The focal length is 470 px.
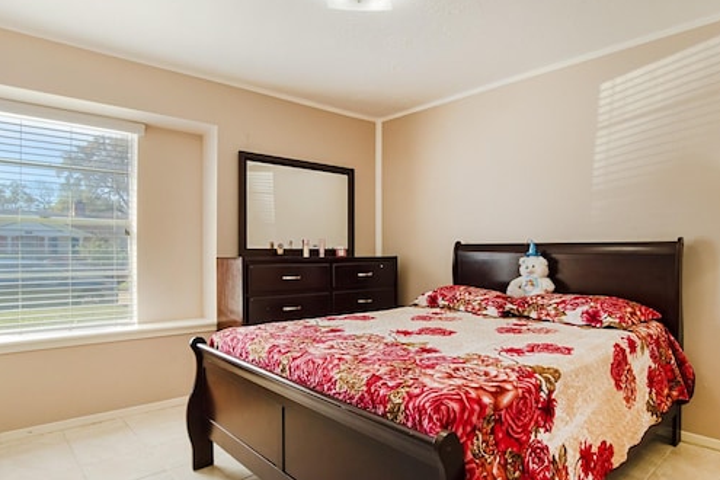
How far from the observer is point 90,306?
3481 millimetres

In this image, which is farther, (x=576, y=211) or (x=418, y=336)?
(x=576, y=211)

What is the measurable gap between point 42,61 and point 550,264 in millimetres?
3640

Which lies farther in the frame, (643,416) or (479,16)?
(479,16)

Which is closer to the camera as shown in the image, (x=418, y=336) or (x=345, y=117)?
(x=418, y=336)

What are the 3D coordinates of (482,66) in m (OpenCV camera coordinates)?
(0.91, -1.29, 3.46)

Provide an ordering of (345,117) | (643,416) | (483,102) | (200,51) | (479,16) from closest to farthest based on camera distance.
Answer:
(643,416) < (479,16) < (200,51) < (483,102) < (345,117)

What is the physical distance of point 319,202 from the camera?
4371mm

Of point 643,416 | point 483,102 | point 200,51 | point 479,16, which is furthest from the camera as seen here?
point 483,102

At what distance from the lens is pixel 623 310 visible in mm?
2619

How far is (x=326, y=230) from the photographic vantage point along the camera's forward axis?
14.5 ft

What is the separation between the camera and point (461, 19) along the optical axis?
275 centimetres

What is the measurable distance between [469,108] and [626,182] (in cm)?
147

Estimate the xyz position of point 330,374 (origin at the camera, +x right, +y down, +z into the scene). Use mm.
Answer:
(-106, 501, 1745)

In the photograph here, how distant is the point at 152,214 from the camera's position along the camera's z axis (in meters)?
3.72

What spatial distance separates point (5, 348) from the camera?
294cm

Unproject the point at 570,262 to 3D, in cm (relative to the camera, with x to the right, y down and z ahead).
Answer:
(147, 16, 323)

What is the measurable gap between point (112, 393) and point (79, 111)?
2007 millimetres

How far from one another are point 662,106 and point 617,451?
6.97ft

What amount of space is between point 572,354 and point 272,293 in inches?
87.0

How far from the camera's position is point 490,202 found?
386cm

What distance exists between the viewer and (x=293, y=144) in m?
4.21

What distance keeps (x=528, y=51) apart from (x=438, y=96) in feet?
3.47
